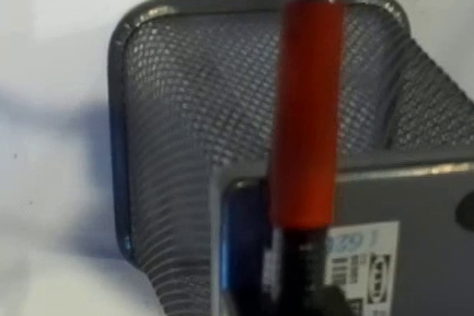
Query: To crop the orange grip at (x=310, y=45) out of the photo while keeping the printed label at (x=363, y=245), which edge should you trim from: bottom or top?
Result: top
Query: Should the camera swing left or right to bring the printed label at (x=363, y=245) toward the centre of the view?
Result: right
Query: Bucketing x into two bins where bin 0 is the right half, which does the orange grip at (x=310, y=45) fall in, column 1 or column 0?
Result: column 0
